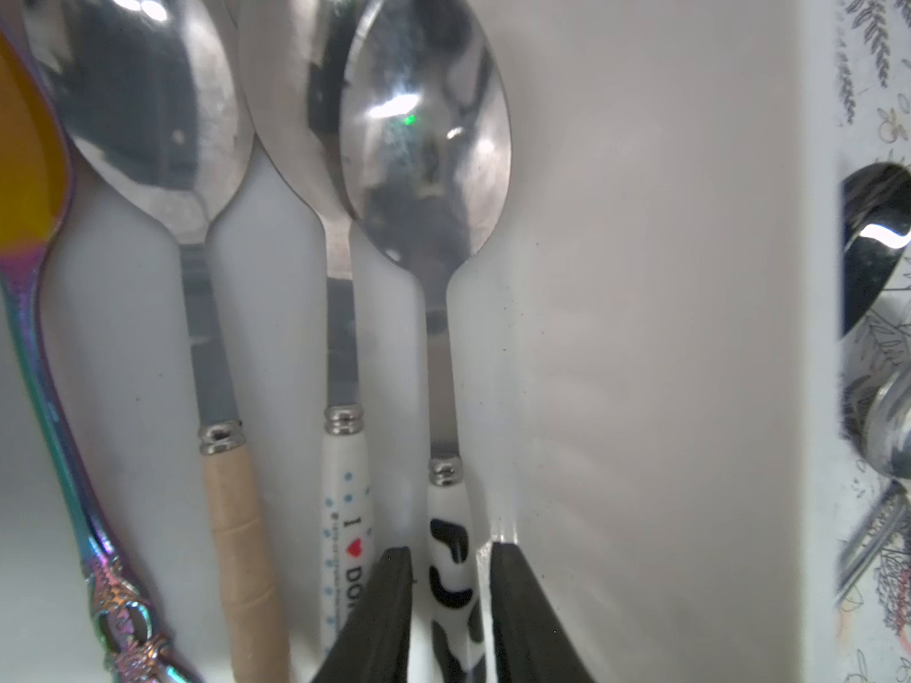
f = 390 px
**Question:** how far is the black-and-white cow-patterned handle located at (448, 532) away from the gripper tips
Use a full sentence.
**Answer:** Measured at the fingertips, my distance to the black-and-white cow-patterned handle located at (448, 532) is 0.010 metres.

